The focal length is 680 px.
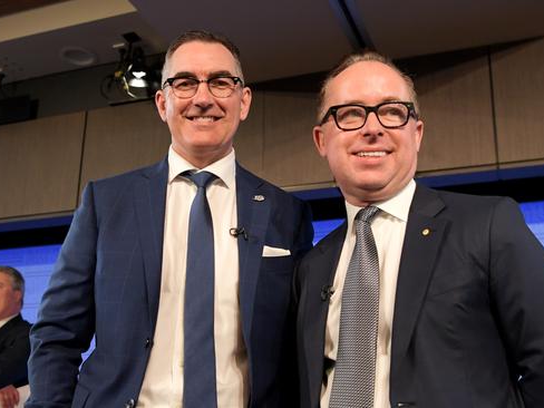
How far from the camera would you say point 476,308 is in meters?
1.35

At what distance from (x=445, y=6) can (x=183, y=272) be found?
2.16m

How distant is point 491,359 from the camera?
52.2 inches

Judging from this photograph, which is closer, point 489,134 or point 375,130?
point 375,130

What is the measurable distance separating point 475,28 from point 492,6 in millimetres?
205

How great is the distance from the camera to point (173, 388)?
1514 millimetres

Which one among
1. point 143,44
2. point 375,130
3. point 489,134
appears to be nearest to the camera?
point 375,130

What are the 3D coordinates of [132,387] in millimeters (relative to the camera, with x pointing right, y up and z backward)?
(-307, -403, -1508)

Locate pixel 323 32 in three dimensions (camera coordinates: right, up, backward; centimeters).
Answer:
(26, 86, -343)

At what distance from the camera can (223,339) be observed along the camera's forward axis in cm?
158

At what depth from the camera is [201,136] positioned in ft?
5.70

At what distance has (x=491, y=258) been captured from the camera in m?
1.37

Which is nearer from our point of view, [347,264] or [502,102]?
[347,264]

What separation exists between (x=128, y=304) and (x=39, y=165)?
3.24m

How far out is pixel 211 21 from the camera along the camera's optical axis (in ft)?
11.0

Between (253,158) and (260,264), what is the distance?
2.33 m

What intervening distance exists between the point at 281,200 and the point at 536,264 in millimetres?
739

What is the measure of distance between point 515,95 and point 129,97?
2461 millimetres

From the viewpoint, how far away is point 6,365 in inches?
141

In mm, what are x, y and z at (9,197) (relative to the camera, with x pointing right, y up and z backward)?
(-1737, 41, -4576)

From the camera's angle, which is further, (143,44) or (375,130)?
(143,44)

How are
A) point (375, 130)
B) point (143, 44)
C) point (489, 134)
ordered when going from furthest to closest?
point (143, 44)
point (489, 134)
point (375, 130)

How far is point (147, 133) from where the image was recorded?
4311mm
